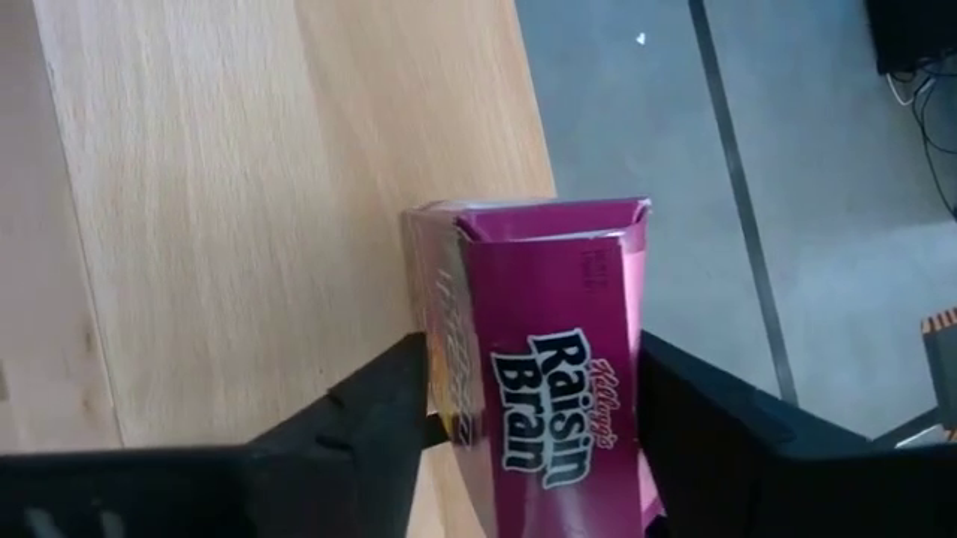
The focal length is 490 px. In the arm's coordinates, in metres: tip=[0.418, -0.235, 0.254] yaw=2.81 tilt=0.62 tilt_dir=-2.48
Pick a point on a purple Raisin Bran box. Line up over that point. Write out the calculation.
Purple Raisin Bran box: pixel (527, 269)
Going straight down, the gripper lands at: (535, 351)
Offset right in the image ≈ -0.015 m
Offset up in the image ≈ 0.014 m
Image right, in the arm's axes = (cos(yaw), sin(yaw)) = (cos(2.81), sin(2.81)) = (-0.946, 0.326)
Image up, in the arm's axes = (-sin(yaw), cos(yaw)) = (-0.326, -0.946)
Move = offset right · image right + offset up · image up = -0.015 · (-0.946, 0.326) + 0.014 · (-0.326, -0.946) = (0.010, -0.018) m
Target = tip + move = (0.418, -0.235) + (0.010, -0.018) = (0.428, -0.253) m
Distance to move = √(0.010² + (-0.018)²) = 0.021 m
Lined up already (within 0.02 m)? 0.021 ≥ 0.02, so no
